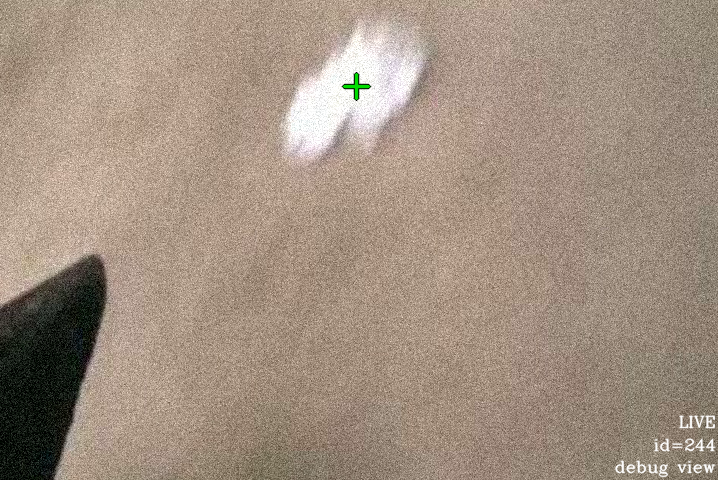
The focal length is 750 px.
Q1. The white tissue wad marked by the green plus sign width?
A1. 73 millimetres

